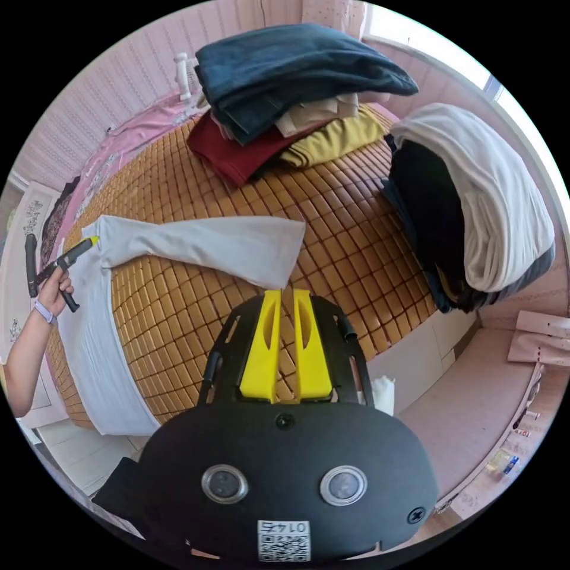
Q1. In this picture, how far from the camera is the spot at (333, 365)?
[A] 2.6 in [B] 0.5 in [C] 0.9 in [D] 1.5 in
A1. A

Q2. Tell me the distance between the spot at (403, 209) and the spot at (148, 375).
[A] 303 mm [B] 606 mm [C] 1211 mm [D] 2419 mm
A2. B

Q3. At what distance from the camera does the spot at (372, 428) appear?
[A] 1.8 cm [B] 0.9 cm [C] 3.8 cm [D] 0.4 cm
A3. C

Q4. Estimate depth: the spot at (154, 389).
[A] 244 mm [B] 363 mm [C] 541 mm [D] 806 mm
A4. A

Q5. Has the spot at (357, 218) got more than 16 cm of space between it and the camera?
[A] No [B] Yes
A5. B

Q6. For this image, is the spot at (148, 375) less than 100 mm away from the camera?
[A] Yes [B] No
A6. B

